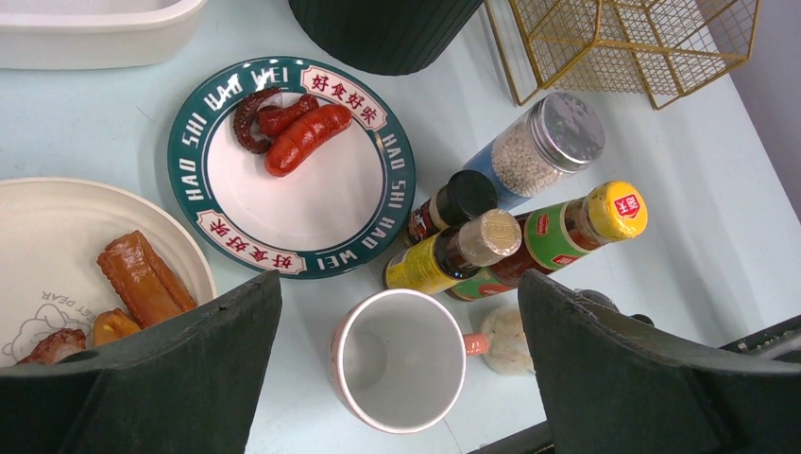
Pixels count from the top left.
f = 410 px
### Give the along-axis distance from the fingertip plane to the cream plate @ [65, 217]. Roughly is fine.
10 cm

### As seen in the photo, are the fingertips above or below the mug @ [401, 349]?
above

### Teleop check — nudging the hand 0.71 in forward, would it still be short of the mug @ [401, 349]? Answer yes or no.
yes

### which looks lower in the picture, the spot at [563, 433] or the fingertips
the spot at [563, 433]

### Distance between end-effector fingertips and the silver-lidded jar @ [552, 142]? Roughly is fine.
18 cm

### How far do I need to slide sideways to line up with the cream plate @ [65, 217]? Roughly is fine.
left 23 cm

